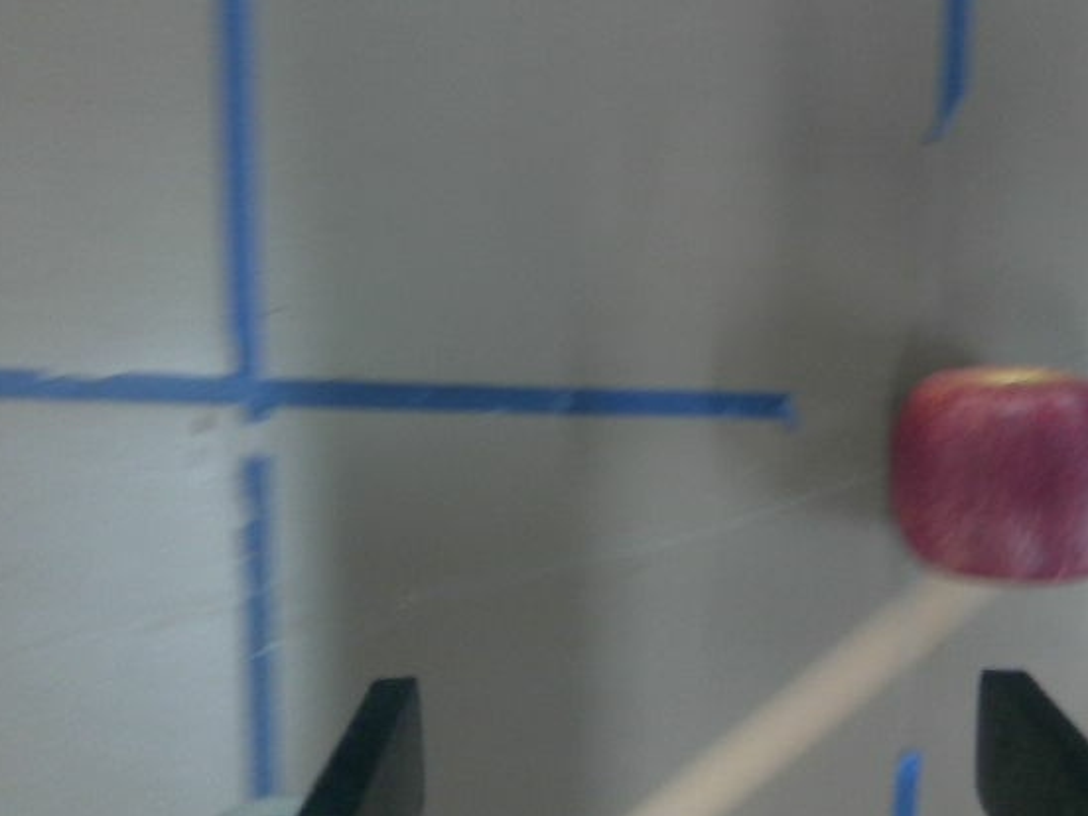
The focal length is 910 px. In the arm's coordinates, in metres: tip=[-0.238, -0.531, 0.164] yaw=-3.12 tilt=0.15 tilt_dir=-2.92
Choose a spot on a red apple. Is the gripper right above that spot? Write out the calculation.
Red apple: pixel (1014, 481)
Going straight down, the gripper lands at: (594, 491)
Offset right in the picture ≈ 0.125 m
Offset up in the picture ≈ 0.008 m
Picture right, in the arm's axes = (cos(yaw), sin(yaw)) = (cos(-3.12), sin(-3.12)) = (-1.000, -0.022)
Picture up, in the arm's axes = (-sin(yaw), cos(yaw)) = (0.022, -1.000)
Move = offset right * picture right + offset up * picture up = 0.125 * (-1.000, -0.022) + 0.008 * (0.022, -1.000) = (-0.125, -0.011) m
Target = tip + move = (-0.238, -0.531) + (-0.125, -0.011) = (-0.363, -0.542) m
Length of the move = sqrt((-0.125)^2 + (-0.011)^2) = 0.125 m
Lined up (within 0.02 m)? 0.125 >= 0.02, so no
